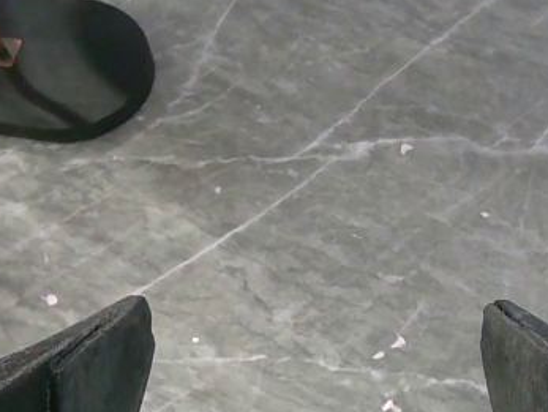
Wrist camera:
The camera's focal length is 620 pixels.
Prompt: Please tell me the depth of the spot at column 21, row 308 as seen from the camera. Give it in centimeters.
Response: 41.6 cm.

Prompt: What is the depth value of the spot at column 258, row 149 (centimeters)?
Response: 46.3 cm.

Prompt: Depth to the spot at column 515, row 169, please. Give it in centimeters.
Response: 44.9 cm.

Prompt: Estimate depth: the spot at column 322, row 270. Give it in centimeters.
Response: 42.0 cm.

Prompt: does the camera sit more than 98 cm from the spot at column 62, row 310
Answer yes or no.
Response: No.

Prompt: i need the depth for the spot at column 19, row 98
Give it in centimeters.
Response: 46.7 cm.

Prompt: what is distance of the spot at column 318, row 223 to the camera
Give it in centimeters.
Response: 43.5 cm.

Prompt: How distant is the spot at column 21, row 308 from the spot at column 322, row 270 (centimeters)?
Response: 19.7 cm.

